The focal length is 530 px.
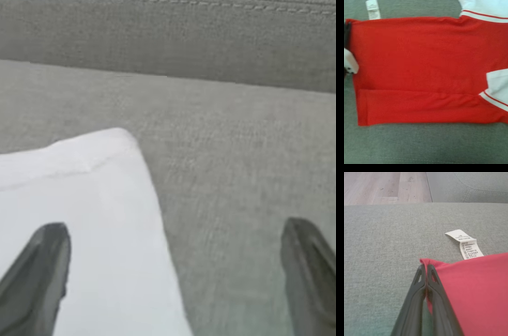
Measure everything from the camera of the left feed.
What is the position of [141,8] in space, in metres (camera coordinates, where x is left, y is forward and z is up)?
(0.017, 0.343, 0.102)

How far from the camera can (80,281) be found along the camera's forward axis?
0.453 ft

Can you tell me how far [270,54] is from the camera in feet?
1.082

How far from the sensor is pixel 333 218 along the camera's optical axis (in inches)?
5.96

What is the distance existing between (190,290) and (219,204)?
3.2 centimetres

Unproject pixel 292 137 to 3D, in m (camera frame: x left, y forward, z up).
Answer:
(-0.042, 0.181, 0.010)

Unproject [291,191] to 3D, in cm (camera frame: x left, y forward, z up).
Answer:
(-3.7, 16.0, -0.7)

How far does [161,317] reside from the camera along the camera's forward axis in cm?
12.9

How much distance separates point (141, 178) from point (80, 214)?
22mm

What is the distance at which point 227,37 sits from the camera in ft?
1.094

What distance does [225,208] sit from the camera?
155mm

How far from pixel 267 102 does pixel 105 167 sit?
68 millimetres

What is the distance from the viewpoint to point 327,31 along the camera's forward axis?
12.46 inches

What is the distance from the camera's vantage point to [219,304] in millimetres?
130

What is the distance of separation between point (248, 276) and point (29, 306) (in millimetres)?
69

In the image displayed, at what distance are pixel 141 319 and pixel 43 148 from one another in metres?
0.076

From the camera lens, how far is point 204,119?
0.624ft
